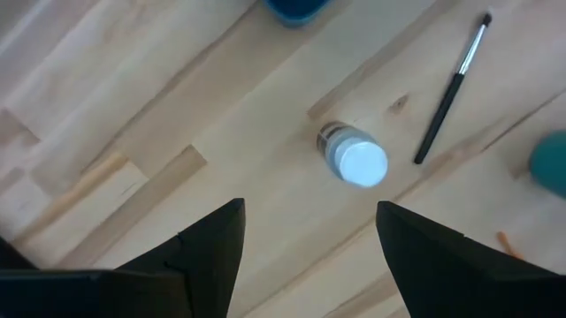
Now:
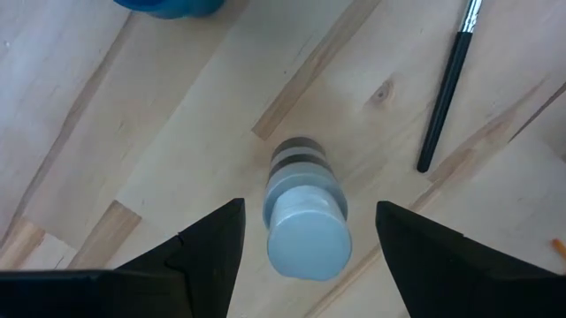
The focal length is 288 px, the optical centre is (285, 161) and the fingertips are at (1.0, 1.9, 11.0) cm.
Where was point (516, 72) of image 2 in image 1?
[489, 107]
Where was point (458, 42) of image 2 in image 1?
[454, 79]
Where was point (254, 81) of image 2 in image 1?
[316, 78]
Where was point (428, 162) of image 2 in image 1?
[422, 157]
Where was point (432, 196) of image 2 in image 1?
[421, 184]
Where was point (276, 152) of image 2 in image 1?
[322, 129]
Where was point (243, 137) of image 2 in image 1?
[299, 116]
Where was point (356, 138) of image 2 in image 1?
[377, 131]
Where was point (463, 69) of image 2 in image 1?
[456, 98]
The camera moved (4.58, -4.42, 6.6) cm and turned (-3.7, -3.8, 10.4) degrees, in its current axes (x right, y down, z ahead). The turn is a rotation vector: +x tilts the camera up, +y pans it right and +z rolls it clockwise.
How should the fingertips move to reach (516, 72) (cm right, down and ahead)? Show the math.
Same point in image 1: (489, 107)
Lens distortion: small
Without the rotation = (489, 107) rotated by (3.7, 3.8, -10.4) degrees = (507, 44)
Parallax in y = 44 - 72 = -28 px
Pixels from centre = 44 - 161 = -117 px
Depth = (focal length * move down - pixels from centre * move ahead) / parallax = (288 * (-4.42) - (-117) * 6.6) / (-28) = (-1272.96 - (-772.2)) / (-28) = -500.76 / (-28) = 17.9 cm
Right of the camera ≈ 14.6 cm
Down from the camera ≈ -5.6 cm
Offset = (right, down, depth) - fingertips = (14.6, -5.6, 17.9) - (1.0, 1.9, 11.0) = (13.6, -7.5, 6.9) cm
Between the fingers? no
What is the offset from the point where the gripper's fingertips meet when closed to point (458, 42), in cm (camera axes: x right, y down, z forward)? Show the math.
Same point in image 1: (454, 79)
Lens distortion: small
Without the rotation = (454, 79) rotated by (3.7, 3.8, -10.4) degrees = (464, 21)
Parallax in y = 21 - 42 = -21 px
Pixels from centre = 21 - 161 = -140 px
Depth = (focal length * move down - pixels from centre * move ahead) / parallax = (288 * (-4.42) - (-140) * 6.6) / (-21) = (-1272.96 - (-924)) / (-21) = -348.96 / (-21) = 16.6 cm
Right of the camera ≈ 10.2 cm
Down from the camera ≈ -6.9 cm
Offset = (right, down, depth) - fingertips = (10.2, -6.9, 16.6) - (1.0, 1.9, 11.0) = (9.2, -8.8, 5.6) cm
Between the fingers? no
